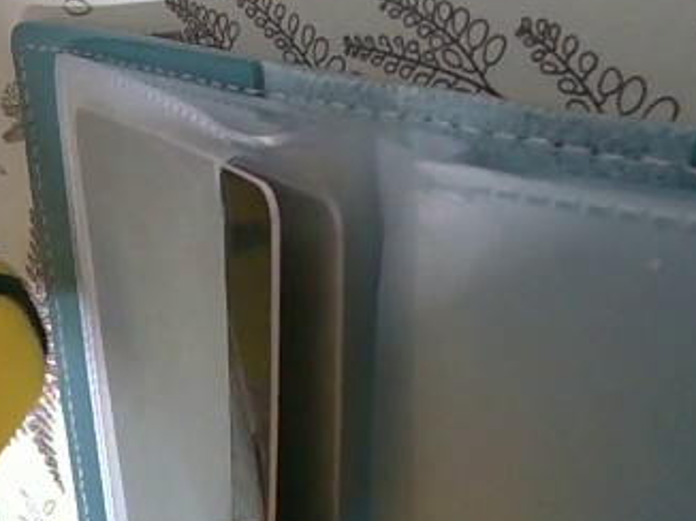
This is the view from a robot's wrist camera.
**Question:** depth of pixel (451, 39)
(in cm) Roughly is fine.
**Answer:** Depth: 8cm.

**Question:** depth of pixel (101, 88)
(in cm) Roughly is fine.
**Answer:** Depth: 11cm.

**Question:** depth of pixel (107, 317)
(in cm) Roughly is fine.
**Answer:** Depth: 13cm.

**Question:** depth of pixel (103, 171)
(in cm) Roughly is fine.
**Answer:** Depth: 12cm.

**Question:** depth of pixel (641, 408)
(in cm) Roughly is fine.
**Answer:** Depth: 7cm.

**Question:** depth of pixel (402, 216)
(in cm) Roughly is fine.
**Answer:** Depth: 8cm.

